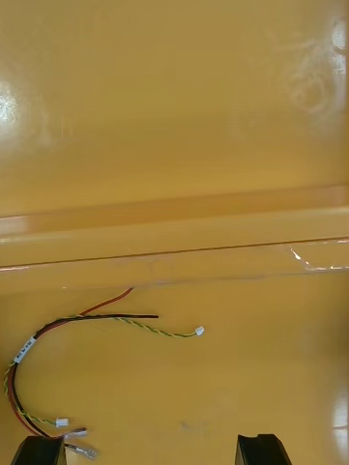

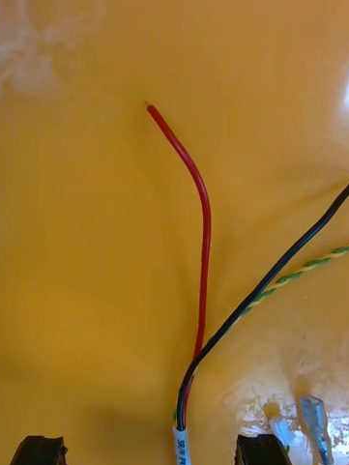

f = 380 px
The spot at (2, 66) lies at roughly 0.09 metres from the camera.
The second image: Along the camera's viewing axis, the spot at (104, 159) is 0.10 metres out.
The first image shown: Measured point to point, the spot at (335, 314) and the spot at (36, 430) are 0.23 metres apart.
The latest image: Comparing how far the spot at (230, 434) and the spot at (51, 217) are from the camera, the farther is the spot at (230, 434).
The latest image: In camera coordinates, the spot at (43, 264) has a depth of 0.10 metres.
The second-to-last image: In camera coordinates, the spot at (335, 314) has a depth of 0.26 metres.
